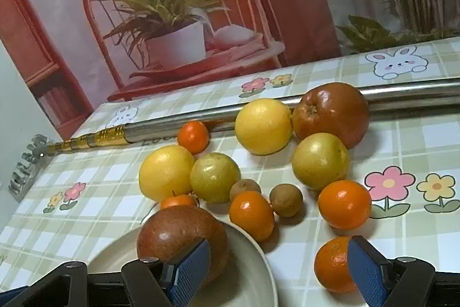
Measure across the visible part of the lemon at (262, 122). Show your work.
True size ≈ 5.7 cm
Edges: (260, 98), (265, 155)
Size in pixels = √((265 - 260)² + (155 - 98)²) = 57 px
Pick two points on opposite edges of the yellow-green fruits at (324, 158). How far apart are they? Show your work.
True size ≈ 4.9 cm
Edges: (294, 174), (346, 148)
Size in pixels = √((346 - 294)² + (174 - 148)²) = 58 px
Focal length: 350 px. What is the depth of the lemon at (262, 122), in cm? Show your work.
Distance from the camera = focal length × true size / size in pixels = 350 × 5.7 / 57 = 35.0 cm
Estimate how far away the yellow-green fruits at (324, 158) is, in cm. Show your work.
Distance from the camera = focal length × true size / size in pixels = 350 × 4.9 / 58 = 29.6 cm
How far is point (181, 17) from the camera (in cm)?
70.0
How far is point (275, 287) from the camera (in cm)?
21.2
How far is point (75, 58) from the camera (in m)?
0.787
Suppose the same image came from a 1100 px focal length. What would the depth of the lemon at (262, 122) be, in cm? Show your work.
Distance from the camera = focal length × true size / size in pixels = 1100 × 5.7 / 57 = 110.0 cm
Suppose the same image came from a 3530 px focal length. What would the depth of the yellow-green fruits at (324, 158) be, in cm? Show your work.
Distance from the camera = focal length × true size / size in pixels = 3530 × 4.9 / 58 = 298.2 cm
